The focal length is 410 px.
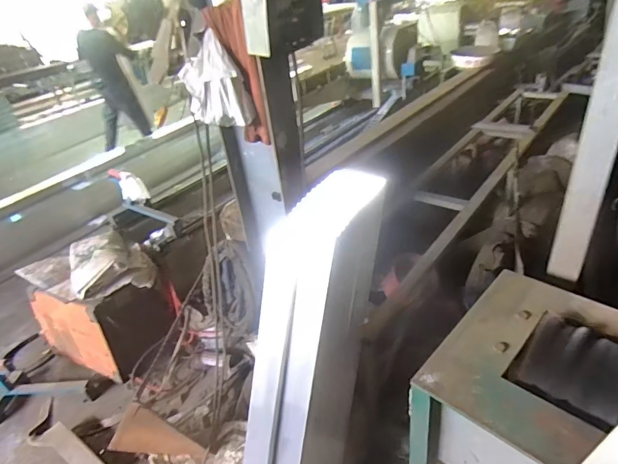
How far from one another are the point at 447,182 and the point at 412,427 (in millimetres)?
1533

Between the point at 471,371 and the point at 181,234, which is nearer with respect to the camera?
the point at 471,371

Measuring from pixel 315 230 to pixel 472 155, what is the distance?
1669 mm

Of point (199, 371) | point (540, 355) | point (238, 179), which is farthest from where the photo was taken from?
point (199, 371)

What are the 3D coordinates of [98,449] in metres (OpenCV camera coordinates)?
(-0.805, 0.831, 1.548)

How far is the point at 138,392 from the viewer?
5.618 feet

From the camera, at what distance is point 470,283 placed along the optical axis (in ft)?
5.376

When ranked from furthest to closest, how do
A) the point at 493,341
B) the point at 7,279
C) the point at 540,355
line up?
the point at 7,279
the point at 493,341
the point at 540,355

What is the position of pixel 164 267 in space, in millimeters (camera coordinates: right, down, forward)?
(-666, 163, 1866)

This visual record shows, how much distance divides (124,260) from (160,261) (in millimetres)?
288

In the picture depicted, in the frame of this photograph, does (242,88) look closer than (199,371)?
Yes

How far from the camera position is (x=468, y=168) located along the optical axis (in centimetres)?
226.8

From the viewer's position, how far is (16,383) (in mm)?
1787

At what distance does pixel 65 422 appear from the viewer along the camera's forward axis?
1.688 metres

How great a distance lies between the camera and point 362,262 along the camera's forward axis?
1033mm

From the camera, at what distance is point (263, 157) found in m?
1.309

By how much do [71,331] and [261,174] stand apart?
1102 millimetres

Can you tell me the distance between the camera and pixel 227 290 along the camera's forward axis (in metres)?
1.636

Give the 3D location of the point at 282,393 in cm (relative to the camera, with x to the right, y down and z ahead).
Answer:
(-6.4, 39.5, 98.8)

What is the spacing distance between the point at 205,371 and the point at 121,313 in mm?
458

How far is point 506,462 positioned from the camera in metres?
0.858

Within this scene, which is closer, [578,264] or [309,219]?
[309,219]

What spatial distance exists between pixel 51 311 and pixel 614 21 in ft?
6.737
